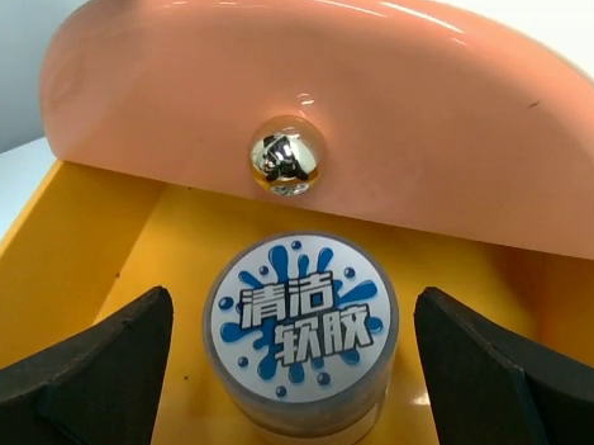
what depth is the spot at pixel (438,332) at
12.6 centimetres.
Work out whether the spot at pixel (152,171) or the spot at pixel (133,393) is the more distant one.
The spot at pixel (152,171).
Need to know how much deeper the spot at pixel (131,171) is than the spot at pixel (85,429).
10.1 centimetres.
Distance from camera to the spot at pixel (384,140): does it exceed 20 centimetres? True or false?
False.
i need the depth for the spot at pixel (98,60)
14.6 centimetres.
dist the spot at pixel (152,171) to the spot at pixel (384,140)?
8.9 centimetres.
